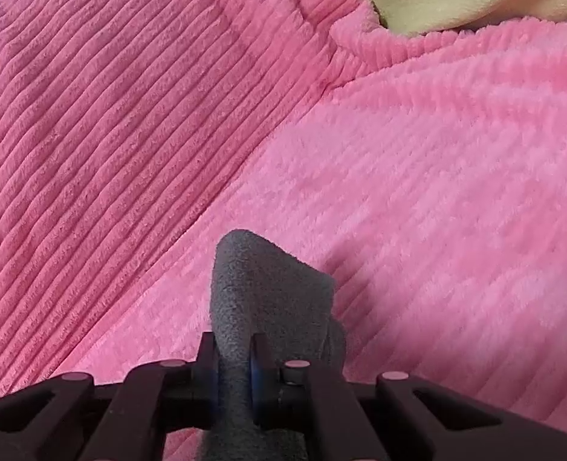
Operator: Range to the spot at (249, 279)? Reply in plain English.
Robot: The distance between the lens and the spot at (249, 279) is 15.8 centimetres.
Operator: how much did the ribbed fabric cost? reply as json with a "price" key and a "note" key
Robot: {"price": null, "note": "can't tell the price from a photo"}
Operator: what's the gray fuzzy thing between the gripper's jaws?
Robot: a piece of cloth
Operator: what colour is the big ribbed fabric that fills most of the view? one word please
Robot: pink
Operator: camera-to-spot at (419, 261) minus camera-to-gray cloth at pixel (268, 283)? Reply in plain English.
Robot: Compared with the gray cloth at pixel (268, 283), the spot at (419, 261) is farther from the lens by 8.2 centimetres.
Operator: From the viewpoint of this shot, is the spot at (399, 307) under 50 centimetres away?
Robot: yes
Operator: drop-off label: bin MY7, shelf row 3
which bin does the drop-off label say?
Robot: the label says bin MY7.
